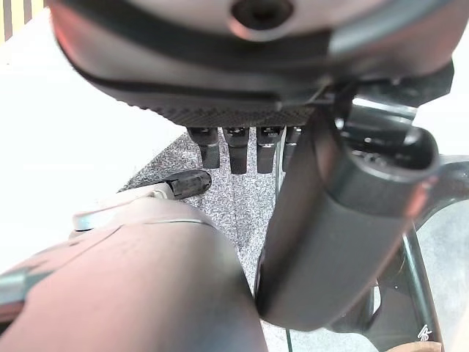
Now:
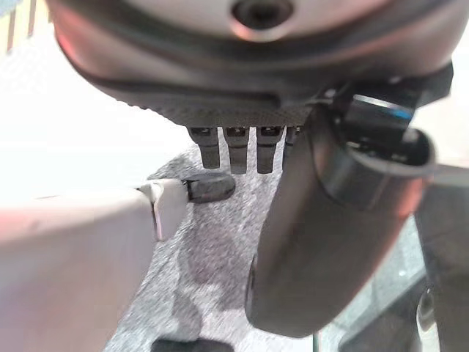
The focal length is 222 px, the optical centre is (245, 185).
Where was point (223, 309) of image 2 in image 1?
hidden
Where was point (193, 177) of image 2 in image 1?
[172, 177]
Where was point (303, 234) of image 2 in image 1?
on the gripper
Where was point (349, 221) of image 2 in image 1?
on the gripper
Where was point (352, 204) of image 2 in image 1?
on the gripper
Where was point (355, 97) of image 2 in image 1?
on the gripper
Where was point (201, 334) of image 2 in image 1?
hidden
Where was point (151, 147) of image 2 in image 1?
[129, 151]
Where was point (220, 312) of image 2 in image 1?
hidden
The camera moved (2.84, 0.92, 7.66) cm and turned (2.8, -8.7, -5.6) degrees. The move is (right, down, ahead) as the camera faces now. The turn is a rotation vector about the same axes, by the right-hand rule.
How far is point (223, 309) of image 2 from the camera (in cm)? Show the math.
Same point in image 1: hidden, so can't triangulate
Depth ≈ 55.1 cm
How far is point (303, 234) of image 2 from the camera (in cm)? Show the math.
Same point in image 1: it moves with the camera, so can't triangulate
Depth ≈ 7.2 cm
